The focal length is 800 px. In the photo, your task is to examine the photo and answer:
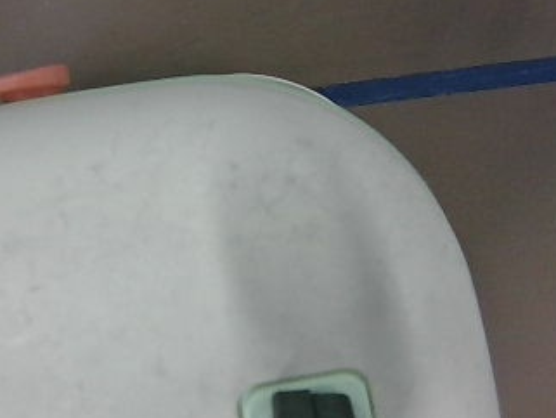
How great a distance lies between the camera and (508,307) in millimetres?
345

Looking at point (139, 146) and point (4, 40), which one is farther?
point (4, 40)

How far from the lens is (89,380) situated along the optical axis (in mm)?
158

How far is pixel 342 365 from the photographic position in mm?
159

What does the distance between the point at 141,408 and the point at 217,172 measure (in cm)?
4.8

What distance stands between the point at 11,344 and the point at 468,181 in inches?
8.78

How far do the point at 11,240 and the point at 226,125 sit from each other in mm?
47

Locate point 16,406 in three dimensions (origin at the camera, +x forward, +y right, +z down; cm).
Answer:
(16.0, -5.1, 3.9)

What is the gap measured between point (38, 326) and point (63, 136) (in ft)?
0.124

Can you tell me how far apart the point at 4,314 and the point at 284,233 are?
0.057 meters

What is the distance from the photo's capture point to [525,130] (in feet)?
1.080

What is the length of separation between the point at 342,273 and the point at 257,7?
19.2 centimetres

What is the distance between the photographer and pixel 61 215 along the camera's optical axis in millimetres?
155

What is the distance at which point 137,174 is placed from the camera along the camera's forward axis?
0.155 metres

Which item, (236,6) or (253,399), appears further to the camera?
(236,6)

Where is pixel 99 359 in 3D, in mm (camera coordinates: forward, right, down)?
(158, -35, 29)

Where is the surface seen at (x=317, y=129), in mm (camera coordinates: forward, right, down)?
(162, 8, -16)

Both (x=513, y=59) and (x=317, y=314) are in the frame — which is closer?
(x=317, y=314)

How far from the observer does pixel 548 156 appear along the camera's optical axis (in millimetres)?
331

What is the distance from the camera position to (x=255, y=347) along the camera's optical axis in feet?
0.516

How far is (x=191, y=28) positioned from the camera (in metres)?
0.325
